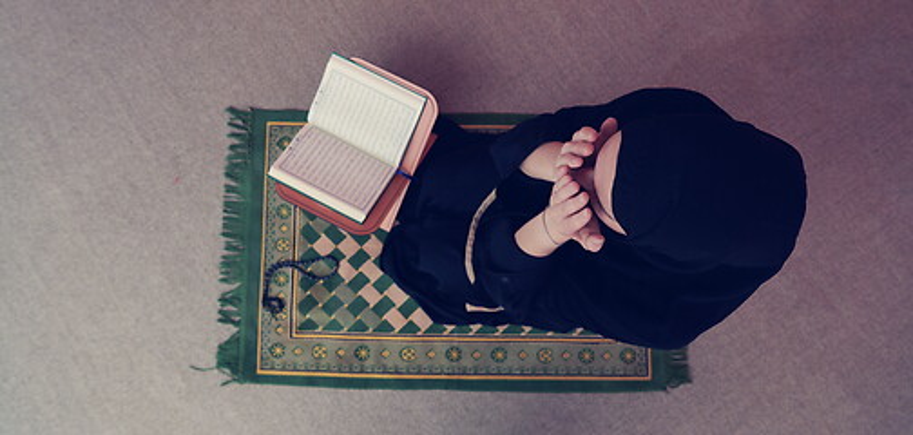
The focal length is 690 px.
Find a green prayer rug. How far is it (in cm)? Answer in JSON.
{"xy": [374, 305], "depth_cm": 167.5}
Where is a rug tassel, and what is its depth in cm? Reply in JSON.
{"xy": [234, 241], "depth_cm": 169.3}
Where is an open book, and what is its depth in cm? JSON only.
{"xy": [355, 144], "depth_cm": 143.5}
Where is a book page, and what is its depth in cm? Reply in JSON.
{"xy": [336, 167], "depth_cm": 141.6}
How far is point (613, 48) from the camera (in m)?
1.781
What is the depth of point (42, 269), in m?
1.691
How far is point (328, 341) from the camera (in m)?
1.671
